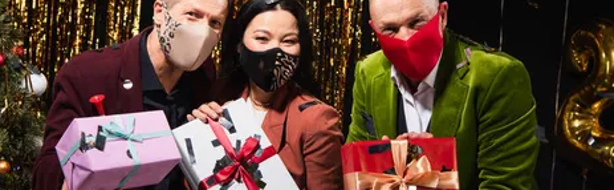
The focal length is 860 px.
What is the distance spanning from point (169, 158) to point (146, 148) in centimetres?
8

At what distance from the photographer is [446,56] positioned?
124 inches

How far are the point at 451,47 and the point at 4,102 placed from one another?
2.00 m

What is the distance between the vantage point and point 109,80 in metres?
3.29

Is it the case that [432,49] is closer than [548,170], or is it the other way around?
[432,49]

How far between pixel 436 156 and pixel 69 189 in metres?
1.24

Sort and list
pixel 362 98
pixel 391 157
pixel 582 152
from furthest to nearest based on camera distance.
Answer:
pixel 582 152
pixel 362 98
pixel 391 157

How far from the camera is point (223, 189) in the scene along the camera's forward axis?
3.09 meters

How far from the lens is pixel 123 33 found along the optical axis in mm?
4604

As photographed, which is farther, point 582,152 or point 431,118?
point 582,152

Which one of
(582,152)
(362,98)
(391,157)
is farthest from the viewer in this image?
(582,152)

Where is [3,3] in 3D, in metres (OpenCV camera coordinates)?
(-1.35, -0.41, 3.80)

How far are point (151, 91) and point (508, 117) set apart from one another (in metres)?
1.37

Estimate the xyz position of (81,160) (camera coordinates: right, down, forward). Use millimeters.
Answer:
(-733, 211, 2799)

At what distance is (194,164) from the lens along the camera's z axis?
309cm

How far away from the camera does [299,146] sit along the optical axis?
3.27m

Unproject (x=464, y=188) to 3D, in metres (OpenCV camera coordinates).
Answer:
(0.58, 0.34, 3.19)

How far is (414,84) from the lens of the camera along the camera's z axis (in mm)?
3251

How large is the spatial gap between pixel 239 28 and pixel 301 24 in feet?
0.81

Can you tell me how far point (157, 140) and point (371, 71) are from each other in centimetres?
92

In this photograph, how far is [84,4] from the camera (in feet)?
15.0

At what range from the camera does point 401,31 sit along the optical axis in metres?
3.06

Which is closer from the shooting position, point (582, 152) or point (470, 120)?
point (470, 120)
